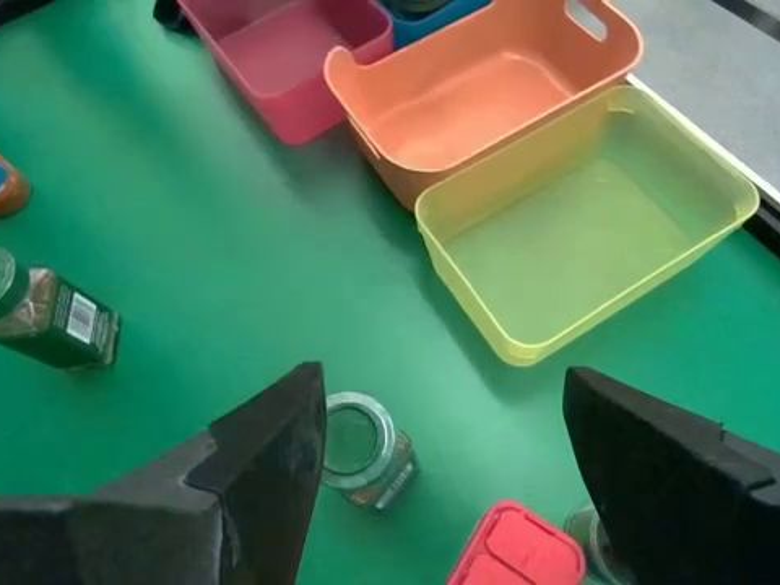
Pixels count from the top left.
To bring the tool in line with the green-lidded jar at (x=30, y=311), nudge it left.
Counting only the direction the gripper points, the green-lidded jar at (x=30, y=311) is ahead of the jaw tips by 19 cm.
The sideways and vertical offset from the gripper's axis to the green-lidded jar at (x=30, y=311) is 23 cm to the left and 6 cm down.
